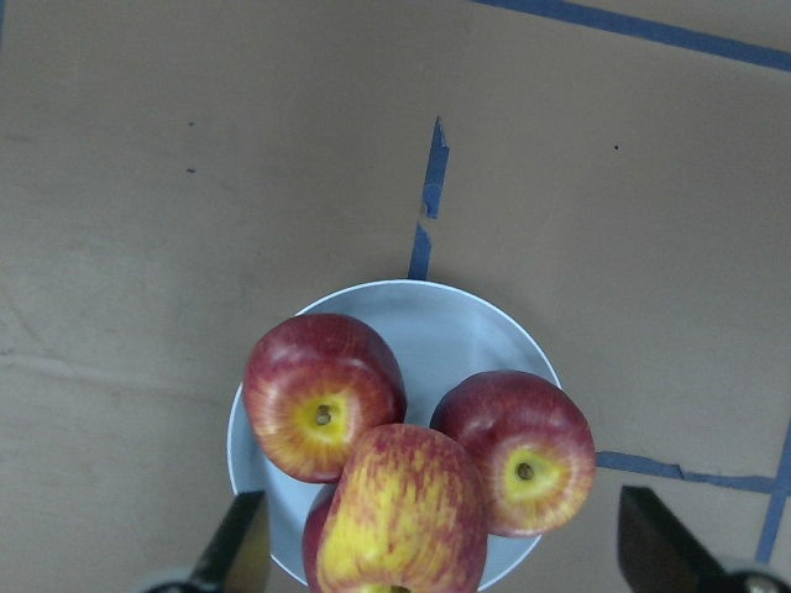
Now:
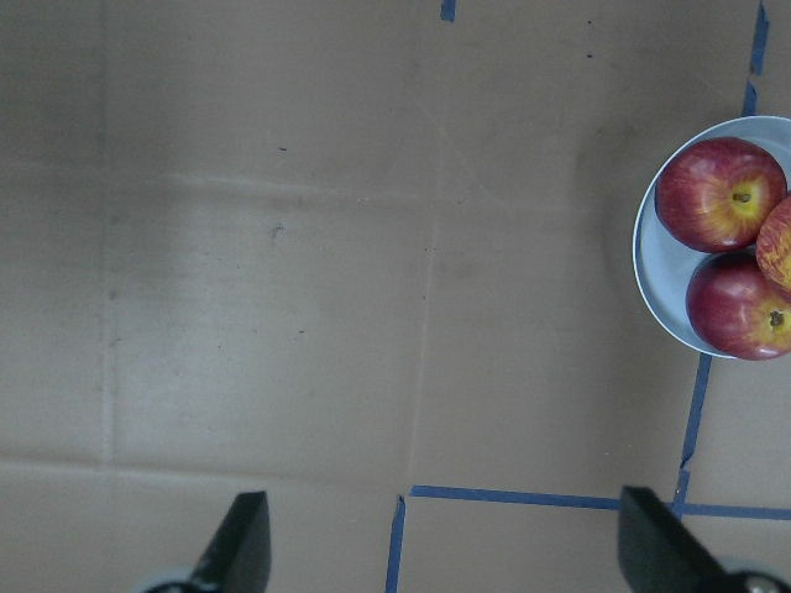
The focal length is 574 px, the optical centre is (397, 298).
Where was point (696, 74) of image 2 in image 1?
[344, 210]
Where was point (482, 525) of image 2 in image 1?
out of view
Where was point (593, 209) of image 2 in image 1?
[197, 380]
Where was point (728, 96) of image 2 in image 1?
[390, 244]
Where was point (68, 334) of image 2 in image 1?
out of view
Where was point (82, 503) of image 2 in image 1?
out of view
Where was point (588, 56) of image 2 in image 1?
[191, 170]
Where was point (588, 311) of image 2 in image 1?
[190, 518]
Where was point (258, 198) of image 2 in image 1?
out of view
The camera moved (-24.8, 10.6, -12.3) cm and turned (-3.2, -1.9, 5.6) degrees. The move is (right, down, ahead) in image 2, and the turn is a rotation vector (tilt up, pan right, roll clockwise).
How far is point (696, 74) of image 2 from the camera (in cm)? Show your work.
Match in image 1: (344, 210)
Lens distortion: small
Corrected for the turn = (344, 210) rotated by (3.2, 1.9, -5.6) degrees = (353, 182)
Shift in x = 353 - 696 = -343 px
Pixels from centre = 353 - 397 = -44 px
Depth = (focal length · move right - pixels from centre · move ahead) / shift = (574 · (-24.8) - (-44) · (-12.3)) / (-343) = (-14235.2 - 541.2) / (-343) = -14776.4 / (-343) = 43.1 cm
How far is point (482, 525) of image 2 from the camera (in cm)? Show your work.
Match in image 1: out of view, so can't triangulate
Depth by eye ≈ 48.9 cm
